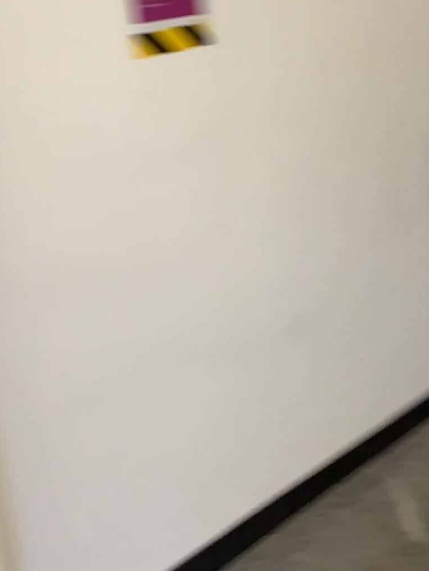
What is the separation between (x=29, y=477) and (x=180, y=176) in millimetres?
705

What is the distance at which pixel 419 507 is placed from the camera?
7.88ft

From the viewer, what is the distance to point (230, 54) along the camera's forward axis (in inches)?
77.8

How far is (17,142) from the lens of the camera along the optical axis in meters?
1.65

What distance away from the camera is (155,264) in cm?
194

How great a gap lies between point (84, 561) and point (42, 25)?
112 cm

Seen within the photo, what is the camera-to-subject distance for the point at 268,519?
2347 millimetres

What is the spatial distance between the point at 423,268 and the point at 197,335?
2.96 feet

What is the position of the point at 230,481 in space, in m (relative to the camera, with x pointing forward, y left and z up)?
(2.22, -0.04, -0.49)

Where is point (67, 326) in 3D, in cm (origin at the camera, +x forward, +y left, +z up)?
(181, 30, -8)

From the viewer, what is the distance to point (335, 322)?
240 centimetres

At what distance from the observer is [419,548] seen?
223 centimetres

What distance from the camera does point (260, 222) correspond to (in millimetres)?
2130

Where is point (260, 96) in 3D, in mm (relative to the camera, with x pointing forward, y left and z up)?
(2057, -107, 442)

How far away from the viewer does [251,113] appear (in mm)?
2049
